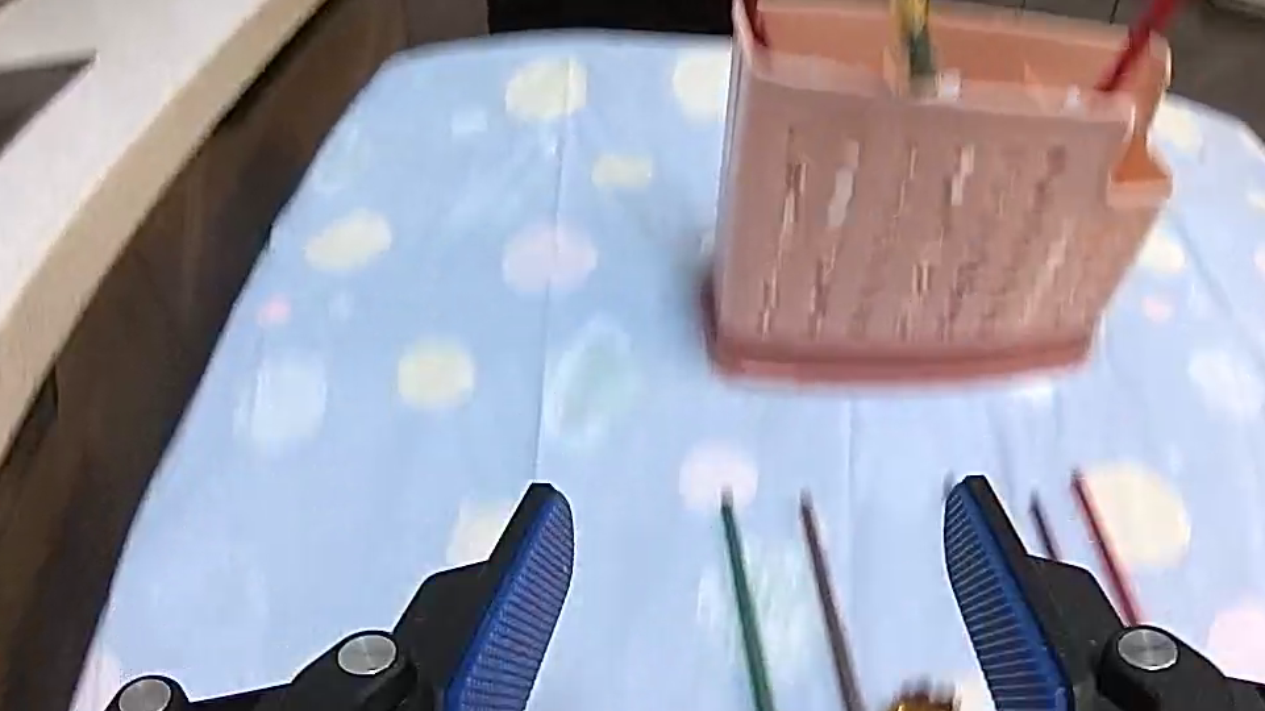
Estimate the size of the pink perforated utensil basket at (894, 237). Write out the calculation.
Actual span ≈ 15.9 cm
Edges: (926, 380), (962, 4)
Span in the image = √((962 − 926)² + (380 − 4)²) = 378 px
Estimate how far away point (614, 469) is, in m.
0.298
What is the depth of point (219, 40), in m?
0.416
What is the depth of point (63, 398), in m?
0.277
